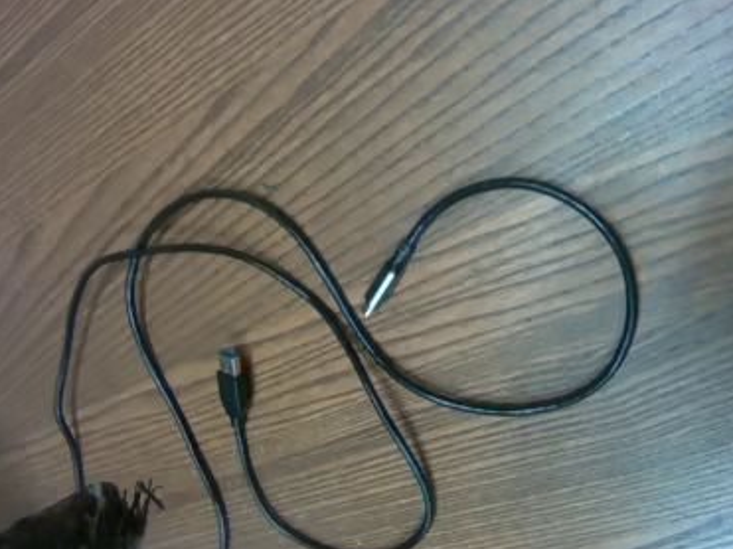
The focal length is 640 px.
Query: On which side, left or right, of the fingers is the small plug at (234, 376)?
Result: Left.
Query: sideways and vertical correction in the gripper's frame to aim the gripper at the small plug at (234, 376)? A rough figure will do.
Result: 0.13 m left and 0.13 m down.
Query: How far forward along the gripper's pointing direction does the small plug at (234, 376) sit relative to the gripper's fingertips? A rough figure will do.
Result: 0.23 m.
